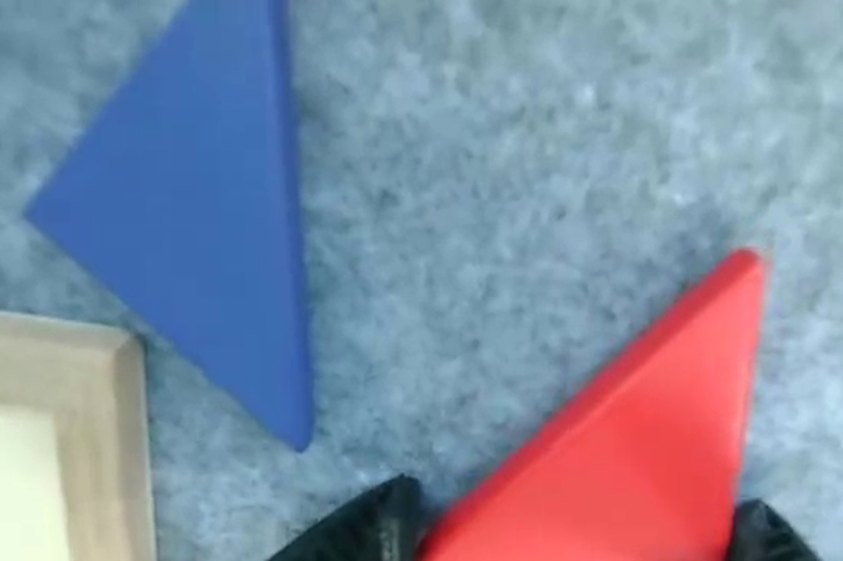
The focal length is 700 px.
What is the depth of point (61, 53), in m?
0.088
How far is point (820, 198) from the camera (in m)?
0.093
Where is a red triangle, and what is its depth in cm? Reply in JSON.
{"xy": [585, 552], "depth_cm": 10.9}
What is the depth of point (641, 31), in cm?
8.5
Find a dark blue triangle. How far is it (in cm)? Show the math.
Location: (173, 201)
Endpoints: (51, 236), (298, 221)
Size in the image = √((298 - 51)² + (236 - 221)²) = 247 px
Physical size ≈ 3.1 cm
Distance from the camera = focal length × physical size / size in the image = 700 × 3.1 / 247 = 8.8 cm
